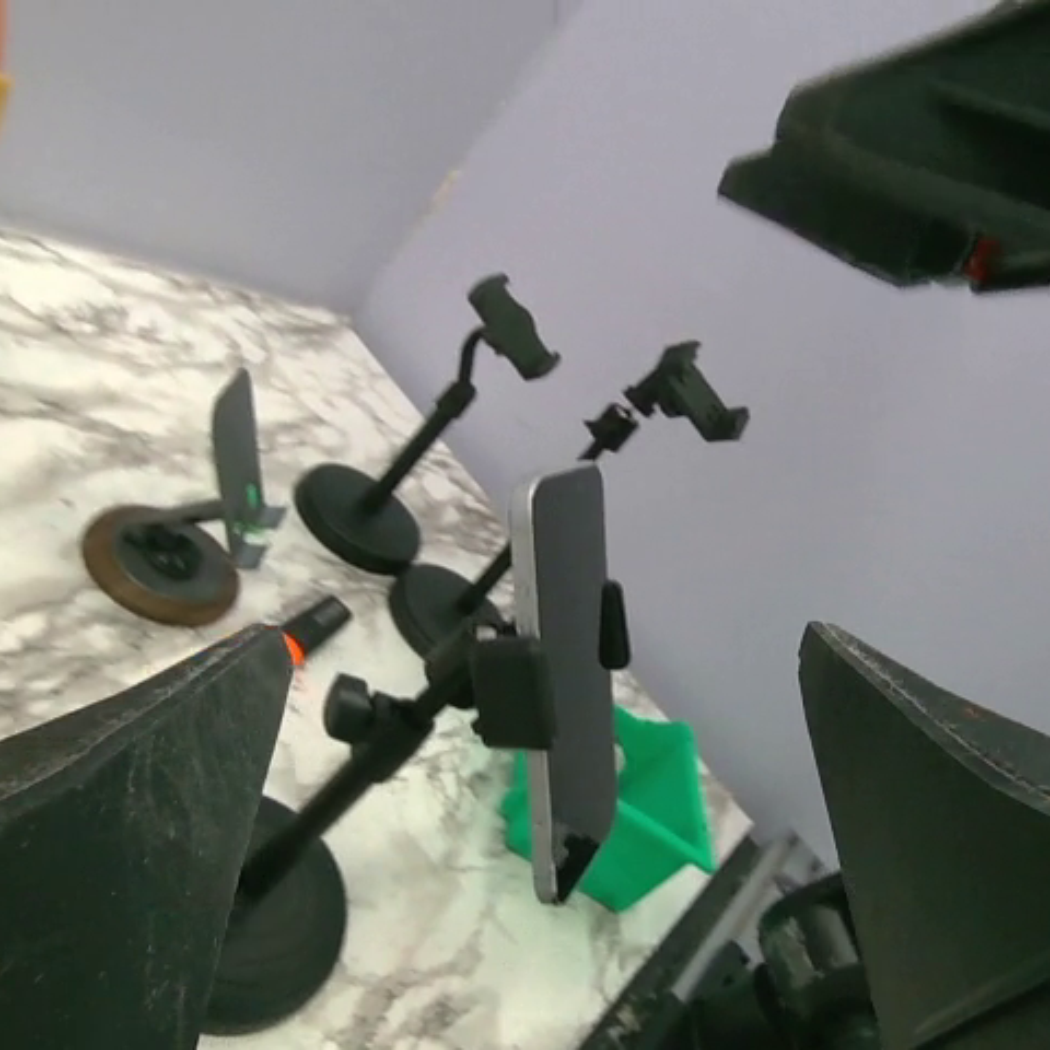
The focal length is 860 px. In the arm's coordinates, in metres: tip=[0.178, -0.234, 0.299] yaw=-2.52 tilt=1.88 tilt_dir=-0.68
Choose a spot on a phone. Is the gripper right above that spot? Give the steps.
Phone: pixel (558, 508)
Going straight down, the gripper lands: below the image
Offset right in the image ≈ 0.020 m
Offset up in the image ≈ 0.128 m
Image right, in the arm's axes = (cos(yaw), sin(yaw)) = (cos(-2.52), sin(-2.52)) = (-0.813, -0.582)
Image up, in the arm's axes = (-sin(yaw), cos(yaw)) = (0.582, -0.813)
Move = offset right × image right + offset up × image up = 0.020 × (-0.813, -0.582) + 0.128 × (0.582, -0.813) = (0.058, -0.116) m
Target = tip + move = (0.178, -0.234) + (0.058, -0.116) = (0.236, -0.350) m
Distance to move = √(0.058² + (-0.116)²) = 0.130 m
Lined up (within 0.02 m)? 0.130 ≥ 0.02, so no
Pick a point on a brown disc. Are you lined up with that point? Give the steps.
Brown disc: pixel (178, 602)
Going straight down, the gripper lands: below the image
Offset right in the image ≈ -0.065 m
Offset up in the image ≈ 0.296 m
Image right, in the arm's axes = (cos(yaw), sin(yaw)) = (cos(-2.52), sin(-2.52)) = (-0.813, -0.582)
Image up, in the arm's axes = (-sin(yaw), cos(yaw)) = (0.582, -0.813)
Move = offset right × image right + offset up × image up = -0.065 × (-0.813, -0.582) + 0.296 × (0.582, -0.813) = (0.225, -0.203) m
Target = tip + move = (0.178, -0.234) + (0.225, -0.203) = (0.403, -0.437) m
Distance to move = √(0.225² + (-0.203)²) = 0.303 m
Lined up (within 0.02 m)? 0.303 ≥ 0.02, so no
